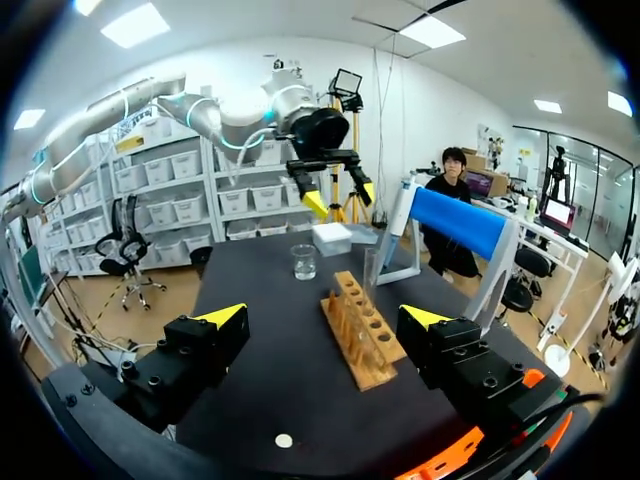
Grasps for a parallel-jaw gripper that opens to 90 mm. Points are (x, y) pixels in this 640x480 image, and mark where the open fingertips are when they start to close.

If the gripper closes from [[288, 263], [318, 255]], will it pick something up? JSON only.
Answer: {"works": true}

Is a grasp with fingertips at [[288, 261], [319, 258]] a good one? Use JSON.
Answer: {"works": true}

